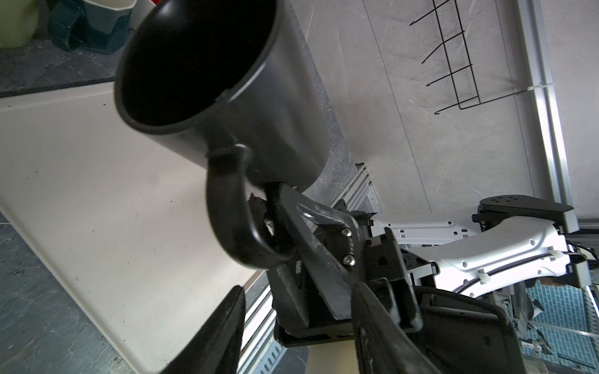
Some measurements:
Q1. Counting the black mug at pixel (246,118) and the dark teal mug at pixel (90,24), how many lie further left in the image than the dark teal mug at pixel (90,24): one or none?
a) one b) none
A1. b)

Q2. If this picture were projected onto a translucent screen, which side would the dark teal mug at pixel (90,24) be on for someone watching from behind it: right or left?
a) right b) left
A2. a)

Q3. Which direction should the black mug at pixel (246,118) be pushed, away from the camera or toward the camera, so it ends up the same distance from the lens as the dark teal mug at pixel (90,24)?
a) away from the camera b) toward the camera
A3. a)

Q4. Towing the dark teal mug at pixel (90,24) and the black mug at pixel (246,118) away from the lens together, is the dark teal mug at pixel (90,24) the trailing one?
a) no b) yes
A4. a)

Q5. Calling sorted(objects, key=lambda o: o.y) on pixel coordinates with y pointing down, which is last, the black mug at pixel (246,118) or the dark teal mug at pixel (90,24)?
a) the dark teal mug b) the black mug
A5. b)

